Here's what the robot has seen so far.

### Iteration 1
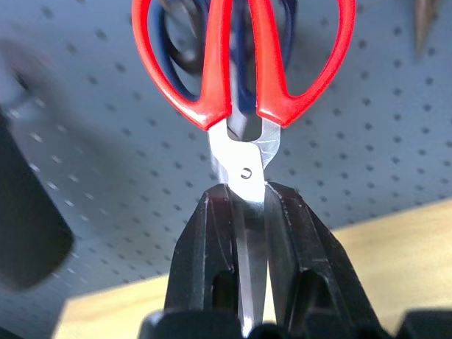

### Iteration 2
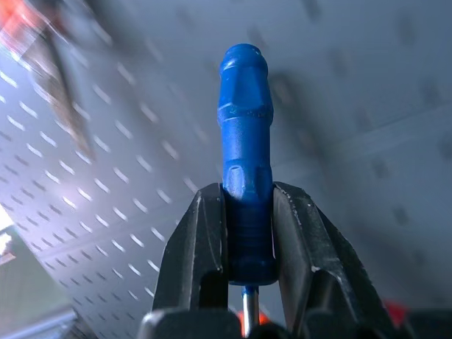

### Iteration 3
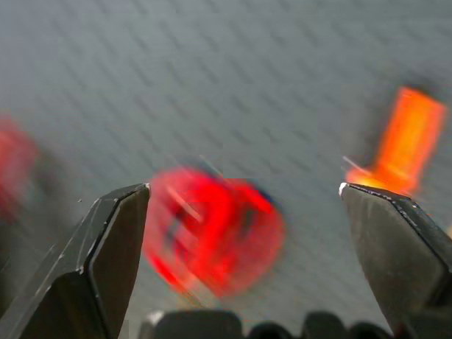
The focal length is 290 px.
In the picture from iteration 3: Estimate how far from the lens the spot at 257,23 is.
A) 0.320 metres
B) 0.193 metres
B) 0.193 metres
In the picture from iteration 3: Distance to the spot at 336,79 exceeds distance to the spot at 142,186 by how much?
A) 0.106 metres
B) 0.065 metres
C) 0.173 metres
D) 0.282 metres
A) 0.106 metres
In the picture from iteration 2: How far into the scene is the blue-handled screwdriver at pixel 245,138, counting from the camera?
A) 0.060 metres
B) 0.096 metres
B) 0.096 metres
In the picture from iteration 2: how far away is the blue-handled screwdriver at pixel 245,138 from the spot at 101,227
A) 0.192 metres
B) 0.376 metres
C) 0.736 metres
A) 0.192 metres
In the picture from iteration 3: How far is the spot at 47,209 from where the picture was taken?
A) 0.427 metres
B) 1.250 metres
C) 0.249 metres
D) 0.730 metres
C) 0.249 metres
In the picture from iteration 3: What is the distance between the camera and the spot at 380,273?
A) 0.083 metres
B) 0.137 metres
A) 0.083 metres
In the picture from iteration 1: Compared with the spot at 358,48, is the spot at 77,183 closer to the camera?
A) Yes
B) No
B) No
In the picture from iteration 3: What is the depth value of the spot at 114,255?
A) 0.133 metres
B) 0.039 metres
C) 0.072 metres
C) 0.072 metres
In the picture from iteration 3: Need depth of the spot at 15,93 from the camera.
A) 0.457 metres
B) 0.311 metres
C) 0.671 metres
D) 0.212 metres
D) 0.212 metres
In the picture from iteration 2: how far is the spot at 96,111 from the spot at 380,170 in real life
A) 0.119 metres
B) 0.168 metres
B) 0.168 metres
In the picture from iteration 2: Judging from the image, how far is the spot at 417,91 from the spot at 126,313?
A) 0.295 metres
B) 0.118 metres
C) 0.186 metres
A) 0.295 metres
